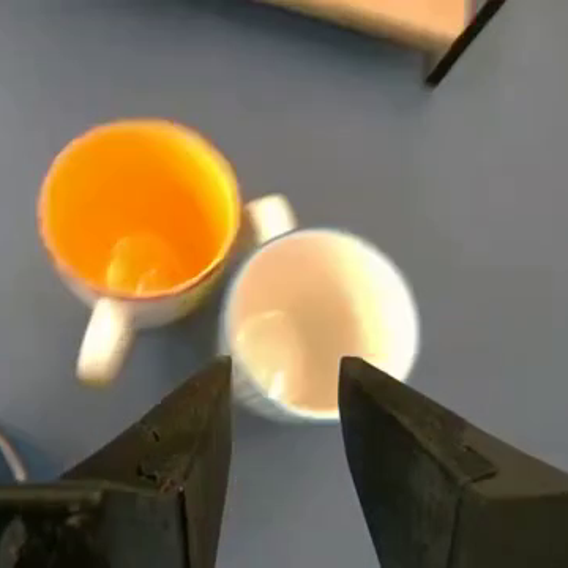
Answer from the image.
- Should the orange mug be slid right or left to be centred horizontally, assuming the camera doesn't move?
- right
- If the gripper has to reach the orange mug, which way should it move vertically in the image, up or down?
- up
